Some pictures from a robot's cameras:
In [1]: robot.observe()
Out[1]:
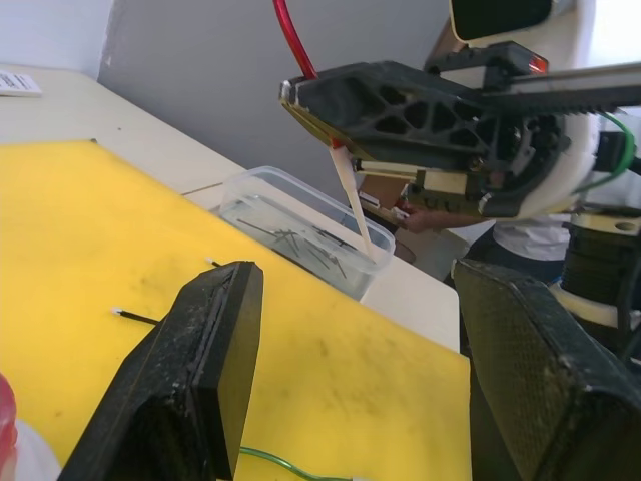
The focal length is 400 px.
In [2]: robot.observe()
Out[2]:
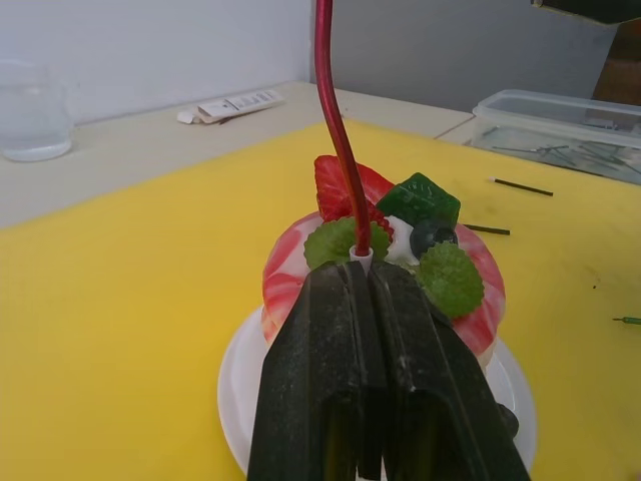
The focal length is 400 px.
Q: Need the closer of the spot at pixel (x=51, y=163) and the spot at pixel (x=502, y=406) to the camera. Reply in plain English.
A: It's the spot at pixel (x=502, y=406).
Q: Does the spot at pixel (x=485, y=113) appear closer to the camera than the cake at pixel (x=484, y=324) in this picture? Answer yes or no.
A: No
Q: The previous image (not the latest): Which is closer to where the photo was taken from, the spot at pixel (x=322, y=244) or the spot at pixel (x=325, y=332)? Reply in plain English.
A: The spot at pixel (x=325, y=332), I think.
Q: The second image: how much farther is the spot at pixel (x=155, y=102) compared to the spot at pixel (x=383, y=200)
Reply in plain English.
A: Depth difference is 0.468m.
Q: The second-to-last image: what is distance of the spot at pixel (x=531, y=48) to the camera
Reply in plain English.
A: Its depth is about 0.141m.
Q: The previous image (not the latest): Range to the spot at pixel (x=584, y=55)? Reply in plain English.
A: The camera is 0.136m from the spot at pixel (x=584, y=55).
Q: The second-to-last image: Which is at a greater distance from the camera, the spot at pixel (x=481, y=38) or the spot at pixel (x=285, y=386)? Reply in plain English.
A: Looks like the spot at pixel (x=285, y=386).
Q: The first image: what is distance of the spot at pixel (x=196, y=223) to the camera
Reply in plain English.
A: It's roughly 0.412m from the lens.
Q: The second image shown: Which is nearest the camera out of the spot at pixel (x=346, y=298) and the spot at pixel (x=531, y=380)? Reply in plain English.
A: The spot at pixel (x=346, y=298) is nearer.
